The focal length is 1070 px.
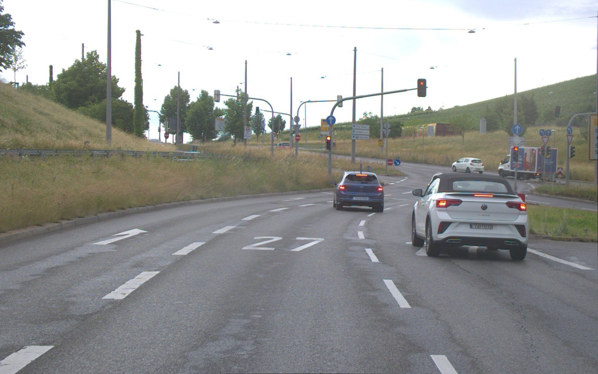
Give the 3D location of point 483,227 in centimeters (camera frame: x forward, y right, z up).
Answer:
(1825, 319, -76)

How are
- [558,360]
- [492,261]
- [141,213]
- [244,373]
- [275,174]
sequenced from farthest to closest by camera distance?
[275,174] → [141,213] → [492,261] → [558,360] → [244,373]

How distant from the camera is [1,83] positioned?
76992 mm

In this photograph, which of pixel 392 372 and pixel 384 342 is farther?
pixel 384 342

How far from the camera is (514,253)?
1884 cm

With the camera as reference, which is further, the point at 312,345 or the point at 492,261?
the point at 492,261

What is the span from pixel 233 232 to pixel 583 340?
49.7ft

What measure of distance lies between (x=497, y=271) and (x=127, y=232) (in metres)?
9.07

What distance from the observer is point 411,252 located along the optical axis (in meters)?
20.6

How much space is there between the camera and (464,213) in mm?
18327

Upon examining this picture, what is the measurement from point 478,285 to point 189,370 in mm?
7445

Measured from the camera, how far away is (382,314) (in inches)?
446

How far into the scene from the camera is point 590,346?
962cm

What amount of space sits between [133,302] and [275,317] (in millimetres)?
1755

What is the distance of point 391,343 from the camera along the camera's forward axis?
368 inches

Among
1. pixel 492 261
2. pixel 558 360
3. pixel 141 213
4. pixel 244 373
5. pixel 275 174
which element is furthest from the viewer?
pixel 275 174

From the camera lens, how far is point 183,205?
35.9 meters

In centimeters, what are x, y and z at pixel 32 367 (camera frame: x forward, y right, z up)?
(803, -199, -138)

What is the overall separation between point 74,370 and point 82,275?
6.71 m

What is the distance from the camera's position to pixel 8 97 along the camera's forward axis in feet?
228

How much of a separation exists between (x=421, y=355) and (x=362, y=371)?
95 cm

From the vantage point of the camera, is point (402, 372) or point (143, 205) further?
point (143, 205)

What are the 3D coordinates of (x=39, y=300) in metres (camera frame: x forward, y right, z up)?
(11.82, -2.85, -1.29)
